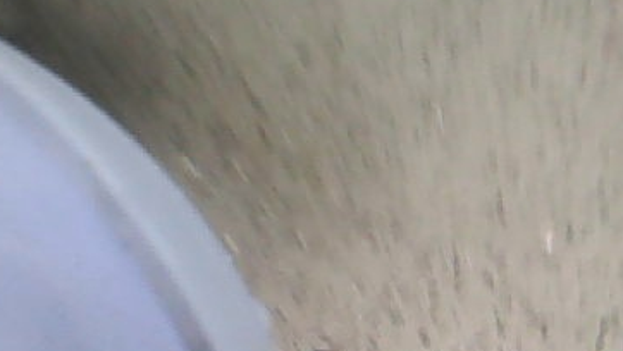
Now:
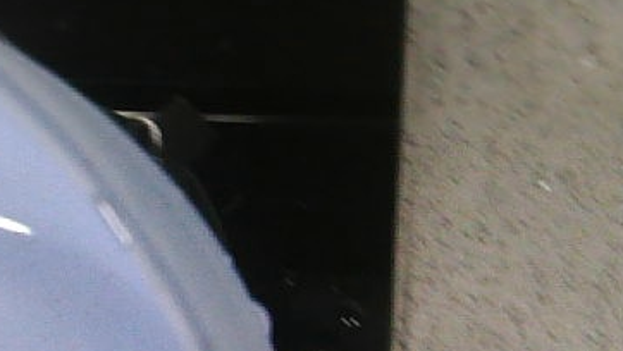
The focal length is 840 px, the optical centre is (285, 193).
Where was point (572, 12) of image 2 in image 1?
out of view
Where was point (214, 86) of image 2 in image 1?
out of view
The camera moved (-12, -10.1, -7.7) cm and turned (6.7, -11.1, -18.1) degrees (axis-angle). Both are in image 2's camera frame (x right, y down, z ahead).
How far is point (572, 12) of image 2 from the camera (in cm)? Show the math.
Same point in image 1: out of view, so can't triangulate
Depth ~ 34.7 cm
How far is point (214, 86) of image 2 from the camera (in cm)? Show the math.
Same point in image 1: out of view, so can't triangulate
Depth ~ 36.5 cm
